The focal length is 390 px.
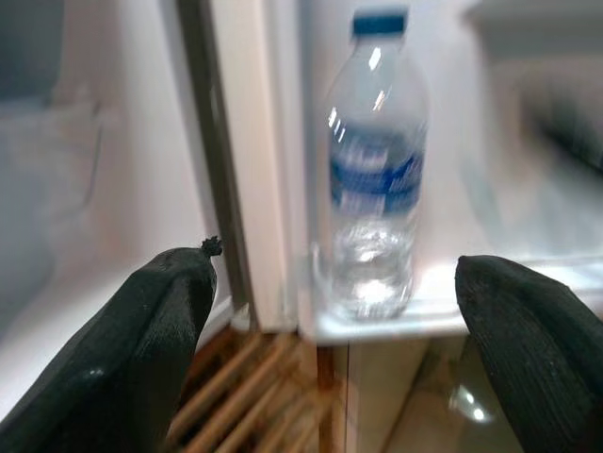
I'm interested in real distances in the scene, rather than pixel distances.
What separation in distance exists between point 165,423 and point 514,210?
0.325m

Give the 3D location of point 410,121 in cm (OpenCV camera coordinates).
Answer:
(6.1, -6.1, 22.3)

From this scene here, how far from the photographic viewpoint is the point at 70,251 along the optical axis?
0.435m

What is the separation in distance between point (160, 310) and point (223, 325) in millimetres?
333

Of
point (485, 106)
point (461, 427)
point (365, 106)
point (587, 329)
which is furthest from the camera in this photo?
point (461, 427)

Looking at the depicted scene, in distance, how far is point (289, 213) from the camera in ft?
0.815

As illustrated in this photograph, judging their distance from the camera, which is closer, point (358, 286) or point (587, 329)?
point (587, 329)

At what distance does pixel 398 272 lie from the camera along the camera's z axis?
0.934ft

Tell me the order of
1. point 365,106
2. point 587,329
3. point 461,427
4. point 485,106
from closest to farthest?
point 587,329
point 365,106
point 485,106
point 461,427

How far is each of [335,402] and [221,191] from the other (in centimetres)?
41.4

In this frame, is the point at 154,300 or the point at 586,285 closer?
the point at 154,300

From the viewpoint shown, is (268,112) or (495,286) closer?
(495,286)

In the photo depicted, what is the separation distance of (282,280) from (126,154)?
0.189m

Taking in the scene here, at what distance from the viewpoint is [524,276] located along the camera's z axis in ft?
0.256

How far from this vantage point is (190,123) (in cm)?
28.8

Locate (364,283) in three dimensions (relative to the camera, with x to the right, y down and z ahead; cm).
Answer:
(4.4, 4.2, 28.5)

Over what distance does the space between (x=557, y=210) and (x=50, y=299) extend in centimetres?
50.3

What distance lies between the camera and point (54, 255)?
1.391 ft

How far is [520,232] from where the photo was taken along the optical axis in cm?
33.0

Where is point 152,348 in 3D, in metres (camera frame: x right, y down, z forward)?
(-0.026, 0.021, 0.066)

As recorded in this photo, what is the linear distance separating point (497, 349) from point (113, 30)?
32.7cm

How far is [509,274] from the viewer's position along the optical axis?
0.081 m

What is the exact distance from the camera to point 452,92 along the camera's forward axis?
27.1 cm
